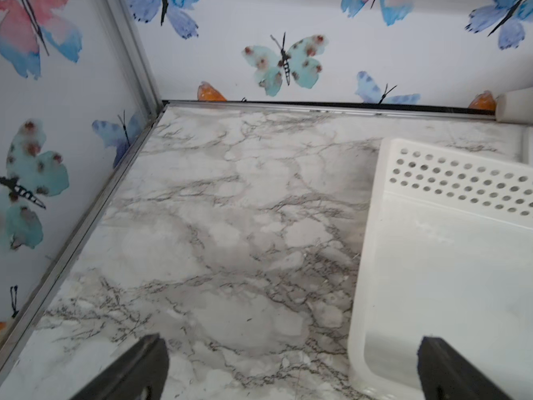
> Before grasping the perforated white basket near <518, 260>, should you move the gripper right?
yes
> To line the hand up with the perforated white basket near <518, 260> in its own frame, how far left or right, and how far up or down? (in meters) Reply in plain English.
The in-plane displacement from the gripper axis to the perforated white basket near <518, 260> amounts to 0.256 meters right and 0.110 meters down.
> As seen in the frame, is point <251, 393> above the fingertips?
No.
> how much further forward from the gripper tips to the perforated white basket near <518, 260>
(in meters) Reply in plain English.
The along-axis distance from the fingertips to the perforated white basket near <518, 260> works out to 0.178 meters.
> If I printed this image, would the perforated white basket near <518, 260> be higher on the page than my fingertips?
Yes.
